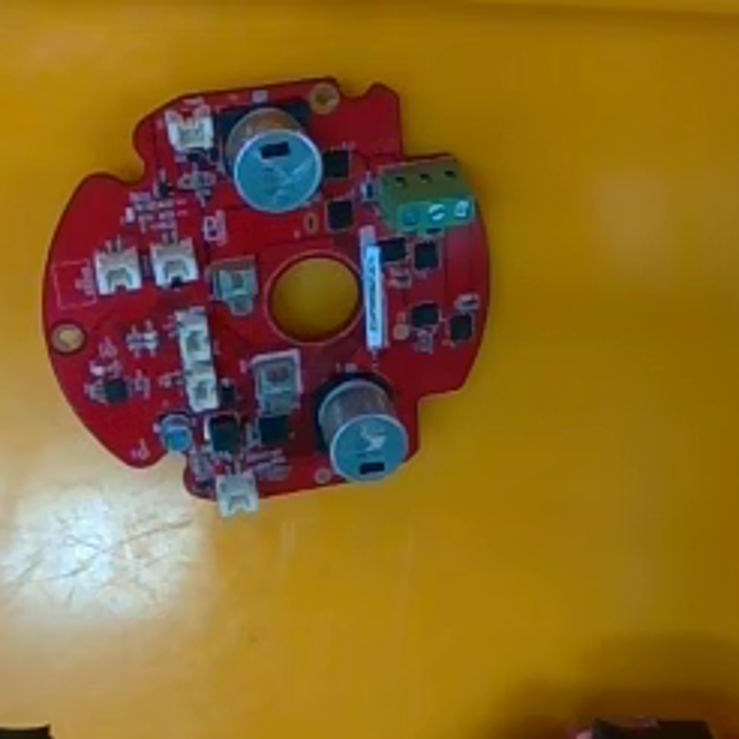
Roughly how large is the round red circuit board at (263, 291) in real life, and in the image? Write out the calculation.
Actual size ≈ 9.0 cm
Edge pixels: (50, 346), (481, 236)
Size in pixels = √((481 − 50)² + (346 − 236)²) = 445 px
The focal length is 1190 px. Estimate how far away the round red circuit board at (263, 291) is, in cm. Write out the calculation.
Depth = focal length × actual size ÷ size in pixels = 1190 × 9.0 ÷ 445 = 24.1 cm
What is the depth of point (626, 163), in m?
0.24
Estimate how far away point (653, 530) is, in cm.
27.8
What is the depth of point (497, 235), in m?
0.25
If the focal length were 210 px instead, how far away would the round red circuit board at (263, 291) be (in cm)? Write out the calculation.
Depth = focal length × actual size ÷ size in pixels = 210 × 9.0 ÷ 445 = 4.2 cm
